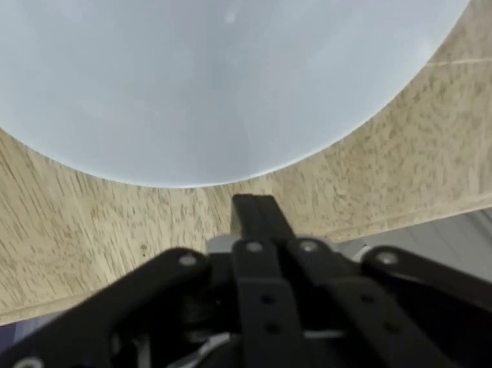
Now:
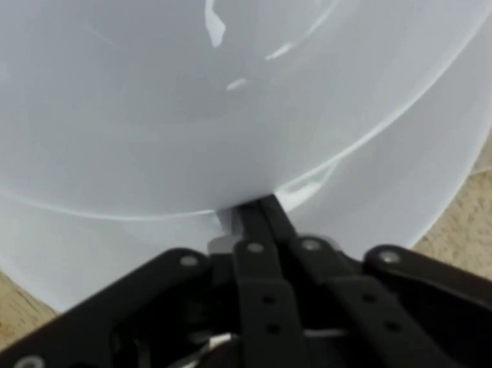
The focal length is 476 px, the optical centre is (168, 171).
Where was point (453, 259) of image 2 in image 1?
[389, 140]
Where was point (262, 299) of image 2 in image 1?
on the gripper
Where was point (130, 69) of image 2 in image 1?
out of view
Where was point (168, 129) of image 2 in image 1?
out of view
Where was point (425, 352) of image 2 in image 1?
on the gripper
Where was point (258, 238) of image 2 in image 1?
on the gripper
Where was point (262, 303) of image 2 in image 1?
on the gripper
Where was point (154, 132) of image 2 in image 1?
out of view
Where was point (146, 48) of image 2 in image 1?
out of view
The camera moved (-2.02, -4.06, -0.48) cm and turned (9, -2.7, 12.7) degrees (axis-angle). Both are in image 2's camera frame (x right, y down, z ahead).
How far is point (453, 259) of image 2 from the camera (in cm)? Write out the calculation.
Match in image 1: (389, 140)
Lens distortion: small
With the camera's turn undone = (389, 140) rotated by (-9, 2.7, -12.7) degrees = (411, 163)
Shift in y = 163 − 259 = -96 px
Pixels from centre = 163 − 171 = -8 px
Depth = (focal length × move down − pixels from centre × move ahead) ÷ shift = (476 × (-4.06) − (-8) × (-0.48)) ÷ (-96) = (-1932.56 − 3.84) ÷ (-96) = -1936.4 ÷ (-96) = 20.2 cm
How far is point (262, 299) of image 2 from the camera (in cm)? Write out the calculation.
Match in image 1: it moves with the camera, so can't triangulate
Estimated depth ≈ 9.7 cm
